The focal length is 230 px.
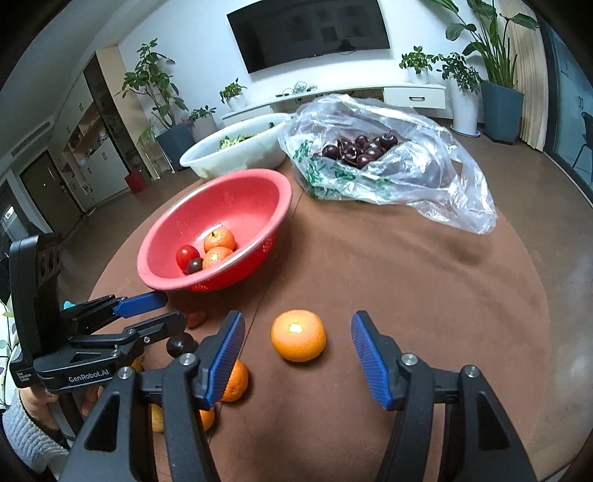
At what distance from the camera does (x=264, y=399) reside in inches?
5.75

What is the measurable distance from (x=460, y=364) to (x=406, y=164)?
0.698ft

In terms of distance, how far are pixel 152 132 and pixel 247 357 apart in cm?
301.6

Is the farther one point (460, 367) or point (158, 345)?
point (158, 345)

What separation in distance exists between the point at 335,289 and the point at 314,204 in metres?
0.136

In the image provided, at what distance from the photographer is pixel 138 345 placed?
0.406 ft

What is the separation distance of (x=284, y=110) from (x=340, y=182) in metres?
2.108

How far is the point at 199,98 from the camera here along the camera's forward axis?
1.842 m

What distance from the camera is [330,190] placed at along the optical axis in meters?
0.266

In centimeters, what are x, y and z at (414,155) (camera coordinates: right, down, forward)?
(13.8, -12.0, 22.3)

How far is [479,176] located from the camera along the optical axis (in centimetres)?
16.8

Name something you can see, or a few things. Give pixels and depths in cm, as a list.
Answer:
- round orange mandarin [298,336]: 14.2 cm

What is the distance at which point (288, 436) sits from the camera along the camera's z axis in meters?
0.123

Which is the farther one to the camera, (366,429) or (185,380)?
(366,429)

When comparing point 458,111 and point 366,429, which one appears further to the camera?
point 458,111

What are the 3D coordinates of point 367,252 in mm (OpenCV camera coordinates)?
(69, -5, 217)

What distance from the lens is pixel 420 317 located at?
0.519ft

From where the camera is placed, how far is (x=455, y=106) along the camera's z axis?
4.048 feet
